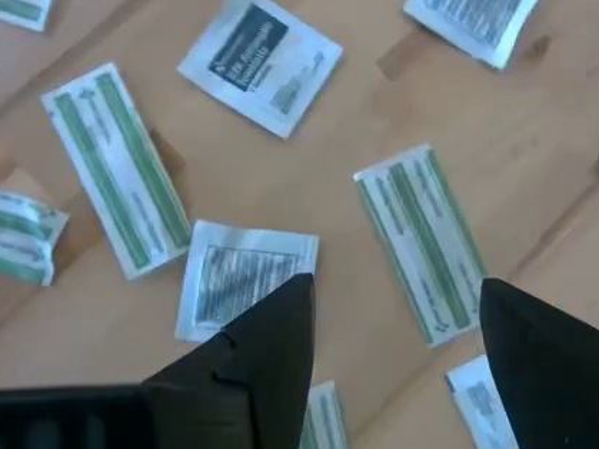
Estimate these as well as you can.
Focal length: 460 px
the green-and-white strip at [92, 110] left/right from fingers = left 12.9 cm
the green-and-white strip at [92, 110] along-axis offset from the fingertips = 10.8 cm
Wrist image vertical direction from the gripper axis for the green-and-white strip at [92, 110] = up
